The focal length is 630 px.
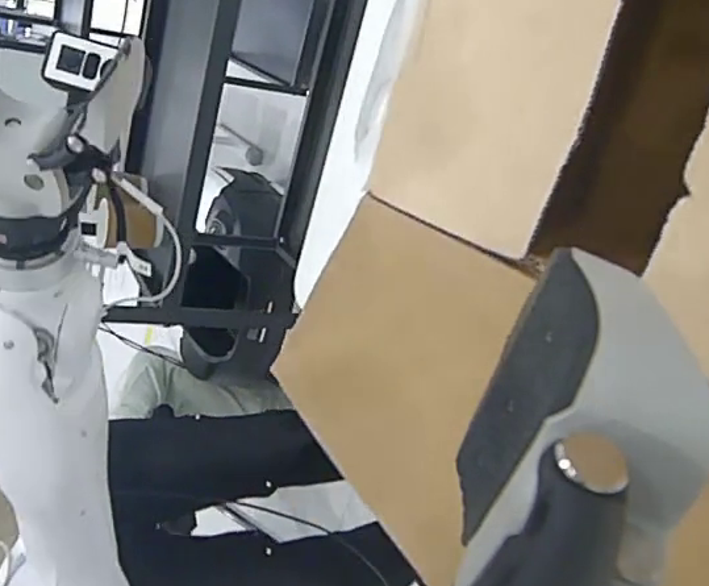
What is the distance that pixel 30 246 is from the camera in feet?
1.166

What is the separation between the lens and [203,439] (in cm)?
113.6

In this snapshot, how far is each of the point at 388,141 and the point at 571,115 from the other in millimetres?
112

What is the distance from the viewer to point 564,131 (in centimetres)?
26.0

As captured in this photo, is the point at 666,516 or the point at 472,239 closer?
the point at 666,516

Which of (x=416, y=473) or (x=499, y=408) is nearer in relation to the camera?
(x=499, y=408)

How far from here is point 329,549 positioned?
3.901 feet

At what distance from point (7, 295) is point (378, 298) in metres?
0.237

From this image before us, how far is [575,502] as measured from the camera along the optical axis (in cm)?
8.2

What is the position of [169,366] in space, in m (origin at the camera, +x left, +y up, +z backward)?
(0.520, -0.223, -1.717)

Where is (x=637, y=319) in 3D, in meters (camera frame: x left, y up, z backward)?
(-0.037, -0.004, -0.094)

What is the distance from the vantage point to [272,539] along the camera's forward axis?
1178 millimetres

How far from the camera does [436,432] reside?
28.9 centimetres

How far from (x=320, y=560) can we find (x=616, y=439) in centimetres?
118.1

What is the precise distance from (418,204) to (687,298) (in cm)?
14.8

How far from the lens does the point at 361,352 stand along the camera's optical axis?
335 mm

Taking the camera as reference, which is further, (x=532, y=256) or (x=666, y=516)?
(x=532, y=256)

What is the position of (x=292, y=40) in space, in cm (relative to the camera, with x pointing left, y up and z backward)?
(19.6, 75.4, -188.6)

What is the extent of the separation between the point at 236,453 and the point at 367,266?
35.05 inches

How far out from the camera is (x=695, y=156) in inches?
7.69

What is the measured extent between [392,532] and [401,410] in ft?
0.169
